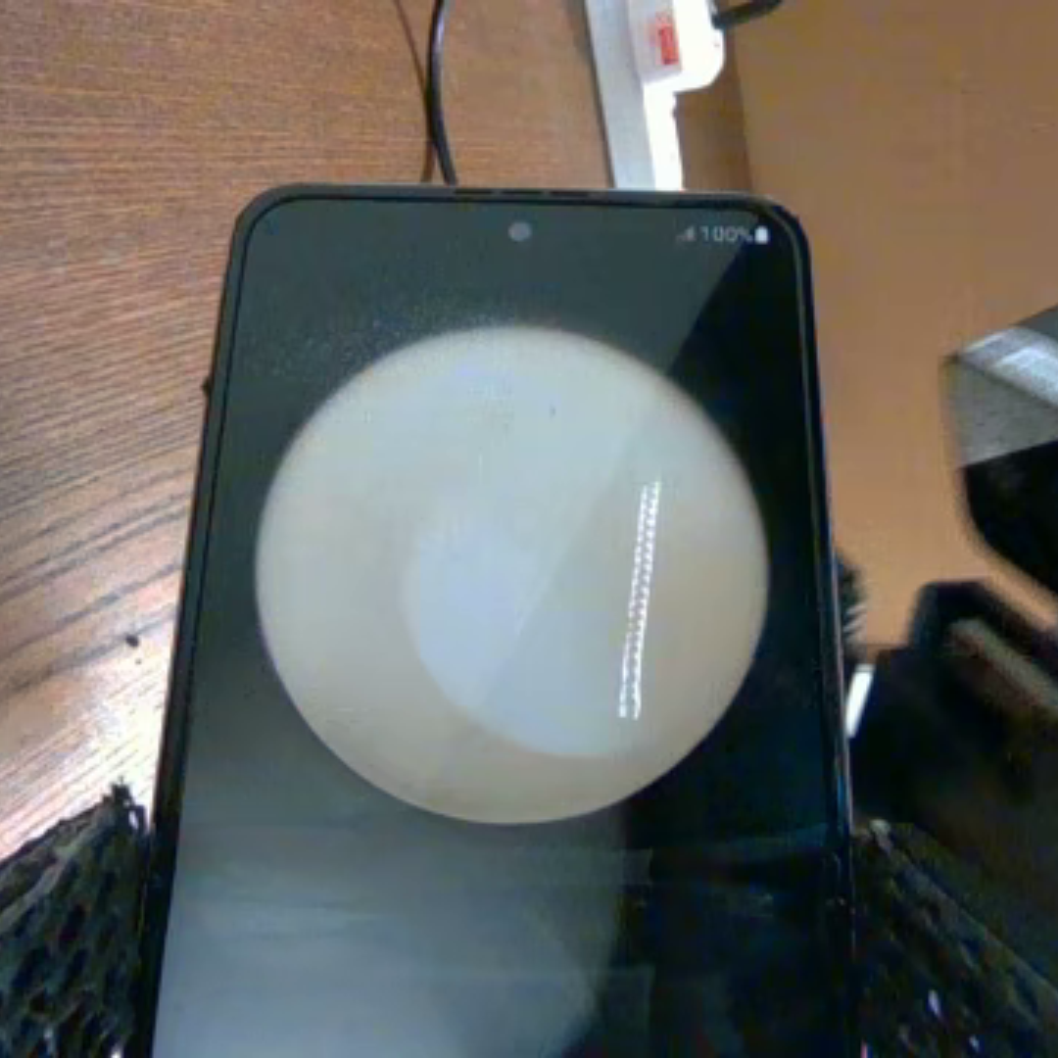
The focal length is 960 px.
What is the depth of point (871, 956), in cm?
9.2
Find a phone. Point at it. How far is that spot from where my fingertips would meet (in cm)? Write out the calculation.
Where the fingertips would meet: at (506, 869), depth ≈ 9.5 cm
Phone: at (498, 833), depth ≈ 9.4 cm
Forward = object depth − fingertip depth = 9.4 − 9.5 = -0.1 cm
Right of the fingertips ≈ -0.1 cm
Down from the fingertips ≈ -0.4 cm
Distance = √(forward² + right² + down²) = √((-0.1)² + (-0.1)² + (-0.4)²) = 0.4 cm
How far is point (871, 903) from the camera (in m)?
0.09
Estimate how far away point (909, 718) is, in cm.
19.9
